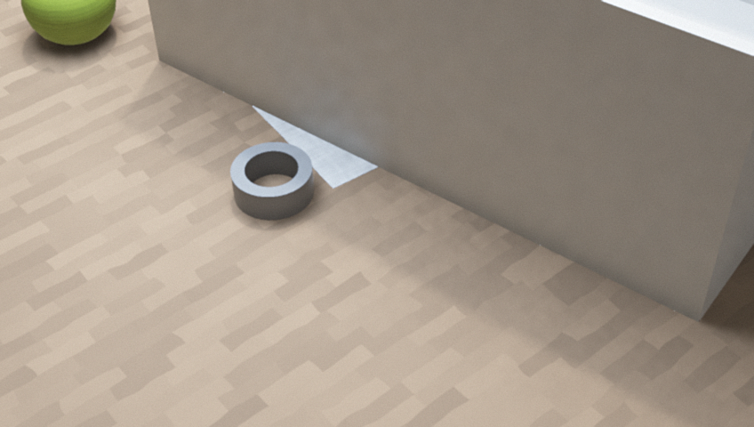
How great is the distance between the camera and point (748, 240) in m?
0.613

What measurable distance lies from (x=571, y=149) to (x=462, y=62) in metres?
0.073

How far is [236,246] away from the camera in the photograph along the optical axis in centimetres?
63.9

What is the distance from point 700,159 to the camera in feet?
1.732

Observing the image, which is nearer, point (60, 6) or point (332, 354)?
point (332, 354)

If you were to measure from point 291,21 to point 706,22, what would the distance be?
31.0 centimetres

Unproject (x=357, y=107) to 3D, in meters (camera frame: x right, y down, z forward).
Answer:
(-0.011, -0.063, 0.664)

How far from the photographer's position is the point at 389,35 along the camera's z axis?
610 mm

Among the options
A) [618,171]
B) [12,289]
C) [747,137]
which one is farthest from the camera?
[12,289]

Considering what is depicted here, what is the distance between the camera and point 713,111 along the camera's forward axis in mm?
507

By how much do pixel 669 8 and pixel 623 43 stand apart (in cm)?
30.4

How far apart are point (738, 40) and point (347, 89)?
0.247 metres

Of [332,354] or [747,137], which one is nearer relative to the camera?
[747,137]

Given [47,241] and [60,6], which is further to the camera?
[60,6]

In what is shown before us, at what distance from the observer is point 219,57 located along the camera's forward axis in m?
0.722

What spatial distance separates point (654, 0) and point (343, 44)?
280mm

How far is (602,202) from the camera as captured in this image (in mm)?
584

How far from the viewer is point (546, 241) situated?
630 millimetres

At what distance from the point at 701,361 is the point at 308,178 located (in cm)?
24.1

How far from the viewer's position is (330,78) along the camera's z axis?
0.664 meters

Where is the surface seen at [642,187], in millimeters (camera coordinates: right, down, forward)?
(133, -13, 561)

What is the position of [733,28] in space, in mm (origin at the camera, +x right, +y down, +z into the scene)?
(248, -128, 777)

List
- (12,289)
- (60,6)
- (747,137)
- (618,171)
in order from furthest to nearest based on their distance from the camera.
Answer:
(60,6)
(12,289)
(618,171)
(747,137)
